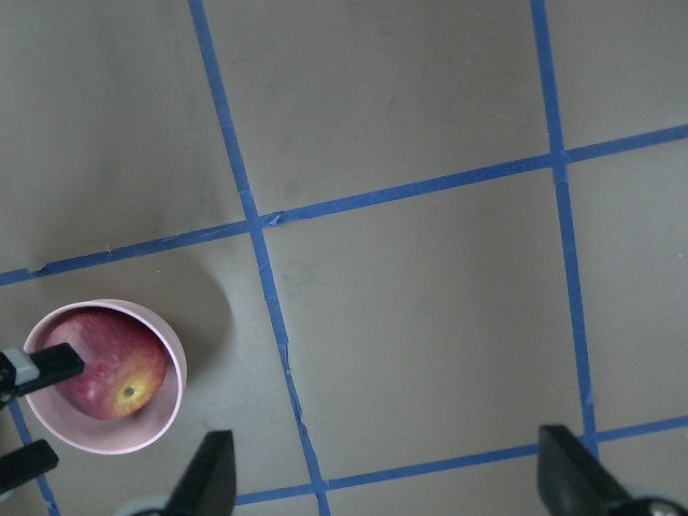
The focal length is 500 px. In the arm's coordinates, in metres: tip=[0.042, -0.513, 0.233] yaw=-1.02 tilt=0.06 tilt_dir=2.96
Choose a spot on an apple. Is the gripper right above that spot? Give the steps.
Apple: pixel (108, 366)
Where the gripper would land: (376, 287)
Gap right in the image ≈ -0.185 m
Gap up in the image ≈ -0.038 m
Image right, in the arm's axes = (cos(yaw), sin(yaw)) = (cos(-1.02), sin(-1.02)) = (0.523, -0.852)
Image up, in the arm's axes = (-sin(yaw), cos(yaw)) = (0.852, 0.523)
Move = gap right * image right + gap up * image up = -0.185 * (0.523, -0.852) + (-0.038) * (0.852, 0.523) = (-0.129, 0.138) m
New position = tip + move = (0.042, -0.513) + (-0.129, 0.138) = (-0.087, -0.375) m
Distance to move = sqrt((-0.129)^2 + 0.138^2) = 0.189 m
Lined up (within 0.02 m)? 0.189 >= 0.02, so no
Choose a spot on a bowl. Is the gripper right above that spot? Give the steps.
Bowl: pixel (129, 434)
Where the gripper would land: (376, 287)
Gap right in the image ≈ -0.190 m
Gap up in the image ≈ -0.103 m
Image right, in the arm's axes = (cos(yaw), sin(yaw)) = (cos(-1.02), sin(-1.02)) = (0.523, -0.852)
Image up, in the arm's axes = (-sin(yaw), cos(yaw)) = (0.852, 0.523)
Move = gap right * image right + gap up * image up = -0.190 * (0.523, -0.852) + (-0.103) * (0.852, 0.523) = (-0.187, 0.108) m
New position = tip + move = (0.042, -0.513) + (-0.187, 0.108) = (-0.145, -0.405) m
Distance to move = sqrt((-0.187)^2 + 0.108^2) = 0.216 m
Lined up (within 0.02 m)? 0.216 >= 0.02, so no
